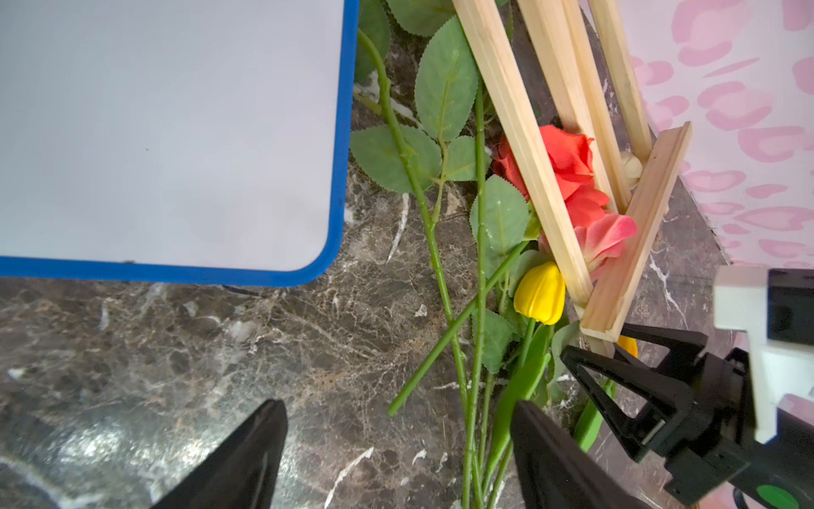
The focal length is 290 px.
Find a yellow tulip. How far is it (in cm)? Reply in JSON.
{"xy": [541, 289], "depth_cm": 20.9}
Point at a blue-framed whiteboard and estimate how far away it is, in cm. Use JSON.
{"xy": [176, 110], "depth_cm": 9.6}
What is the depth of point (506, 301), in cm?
22.5
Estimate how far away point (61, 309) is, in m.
0.115
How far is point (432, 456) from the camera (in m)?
0.215
